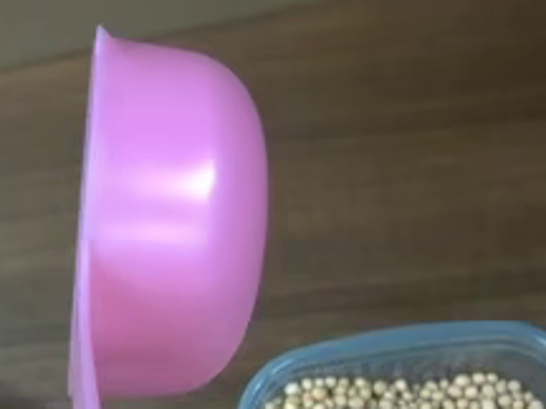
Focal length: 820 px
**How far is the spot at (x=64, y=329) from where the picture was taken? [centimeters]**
49.0 centimeters

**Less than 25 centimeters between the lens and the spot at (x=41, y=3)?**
nope

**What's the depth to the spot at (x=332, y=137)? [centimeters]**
55.3 centimeters

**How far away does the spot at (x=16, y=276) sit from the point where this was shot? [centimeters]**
51.2 centimeters

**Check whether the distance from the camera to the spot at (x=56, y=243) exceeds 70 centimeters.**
nope

